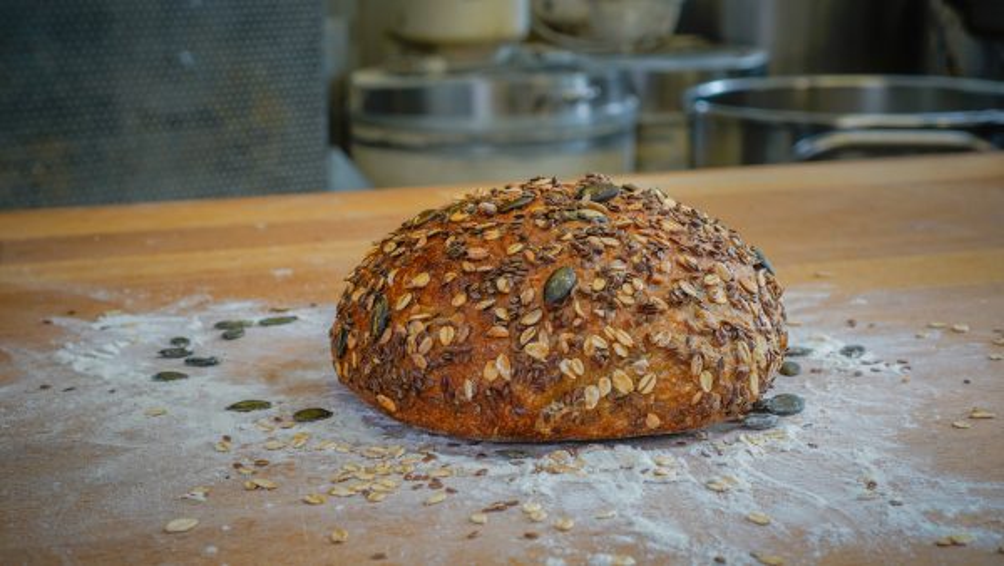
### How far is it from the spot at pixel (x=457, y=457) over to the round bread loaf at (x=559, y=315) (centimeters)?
6.7

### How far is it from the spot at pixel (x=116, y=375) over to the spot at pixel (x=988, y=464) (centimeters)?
35.3

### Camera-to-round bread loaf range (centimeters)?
75.9

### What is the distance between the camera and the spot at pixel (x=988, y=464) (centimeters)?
74.1

